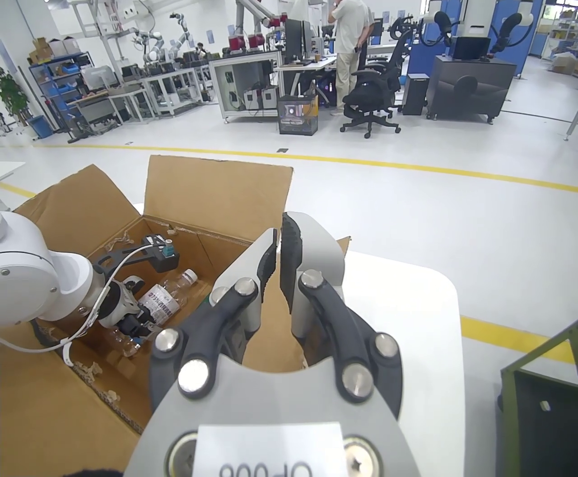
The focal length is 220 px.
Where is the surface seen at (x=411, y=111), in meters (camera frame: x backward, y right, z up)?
(-2.772, 1.749, 1.607)

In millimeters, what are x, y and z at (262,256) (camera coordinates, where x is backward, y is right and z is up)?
(-106, -9, -12)

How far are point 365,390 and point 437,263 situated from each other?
1.39 m

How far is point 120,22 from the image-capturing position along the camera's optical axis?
4111 mm

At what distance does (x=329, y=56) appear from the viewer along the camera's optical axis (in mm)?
2967

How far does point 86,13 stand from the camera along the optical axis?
11.868ft

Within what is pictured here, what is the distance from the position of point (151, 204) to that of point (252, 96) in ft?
10.61

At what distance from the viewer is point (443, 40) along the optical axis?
2.28 m

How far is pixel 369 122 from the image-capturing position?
2451 mm

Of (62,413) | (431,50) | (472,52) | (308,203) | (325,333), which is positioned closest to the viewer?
(325,333)

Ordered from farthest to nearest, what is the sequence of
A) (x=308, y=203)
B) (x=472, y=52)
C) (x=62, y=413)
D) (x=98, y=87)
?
(x=98, y=87) → (x=472, y=52) → (x=308, y=203) → (x=62, y=413)

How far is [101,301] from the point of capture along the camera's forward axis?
0.27m

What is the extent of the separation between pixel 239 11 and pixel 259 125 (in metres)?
1.55

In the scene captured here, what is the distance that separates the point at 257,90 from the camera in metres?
2.98

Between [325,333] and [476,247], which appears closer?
[325,333]

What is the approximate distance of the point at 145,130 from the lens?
366.9 cm

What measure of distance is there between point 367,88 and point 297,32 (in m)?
1.04

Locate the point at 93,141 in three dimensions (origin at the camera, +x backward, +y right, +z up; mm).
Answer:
(-3688, -3315, 1609)

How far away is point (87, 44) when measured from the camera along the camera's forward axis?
408.3cm

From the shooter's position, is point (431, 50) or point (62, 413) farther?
point (431, 50)

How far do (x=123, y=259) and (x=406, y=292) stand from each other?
1.576ft

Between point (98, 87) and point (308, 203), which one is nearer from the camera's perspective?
point (308, 203)

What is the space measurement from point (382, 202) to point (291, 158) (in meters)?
1.08
